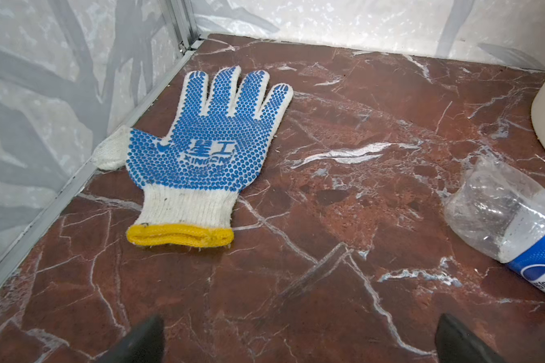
the blue-dotted white glove forward separation from fingertips along the approach axis (millimetres) ... 151
sideways move to the blue-dotted white glove (millimetres) ... left 90
